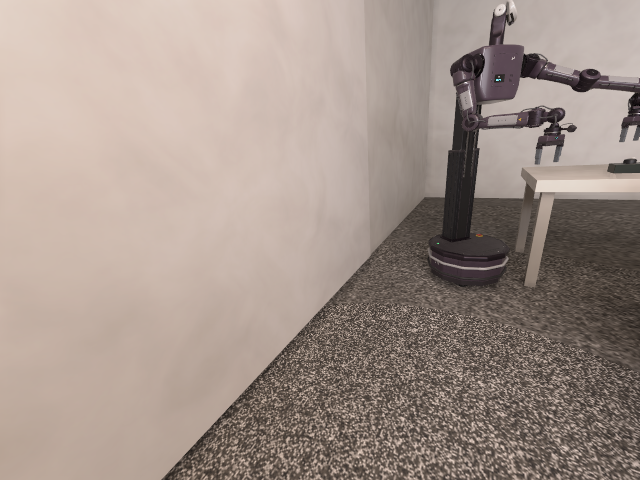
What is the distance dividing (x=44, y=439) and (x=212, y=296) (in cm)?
48.8

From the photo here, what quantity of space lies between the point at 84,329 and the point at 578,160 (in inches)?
208.90

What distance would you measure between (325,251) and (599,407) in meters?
1.33

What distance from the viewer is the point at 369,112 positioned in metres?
2.14

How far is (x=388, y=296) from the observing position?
1.80m

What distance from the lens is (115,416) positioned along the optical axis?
0.70m

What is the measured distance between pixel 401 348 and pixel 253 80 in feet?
4.60

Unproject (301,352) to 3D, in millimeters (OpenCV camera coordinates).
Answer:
(-98, 599, 1372)

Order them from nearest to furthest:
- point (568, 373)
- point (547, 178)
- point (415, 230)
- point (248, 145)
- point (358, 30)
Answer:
point (248, 145) → point (568, 373) → point (547, 178) → point (358, 30) → point (415, 230)

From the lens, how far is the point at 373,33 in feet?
6.74

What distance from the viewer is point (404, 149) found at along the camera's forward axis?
10.557ft

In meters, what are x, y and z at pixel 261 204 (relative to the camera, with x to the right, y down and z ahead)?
(-0.249, -0.151, 1.099)

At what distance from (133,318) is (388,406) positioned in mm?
978

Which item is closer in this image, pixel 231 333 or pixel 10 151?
pixel 10 151

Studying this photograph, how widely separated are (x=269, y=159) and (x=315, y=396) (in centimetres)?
104.7

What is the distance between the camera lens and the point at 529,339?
1317mm

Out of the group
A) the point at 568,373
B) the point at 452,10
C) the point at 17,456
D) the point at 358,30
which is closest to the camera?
the point at 17,456

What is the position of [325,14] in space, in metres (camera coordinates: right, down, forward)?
(0.029, -1.198, 1.369)

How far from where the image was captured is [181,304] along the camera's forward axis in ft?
2.73

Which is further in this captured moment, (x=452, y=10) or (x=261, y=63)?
(x=452, y=10)

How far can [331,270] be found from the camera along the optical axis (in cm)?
172.0

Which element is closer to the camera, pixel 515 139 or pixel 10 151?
pixel 10 151

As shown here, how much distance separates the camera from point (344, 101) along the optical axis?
5.398 ft
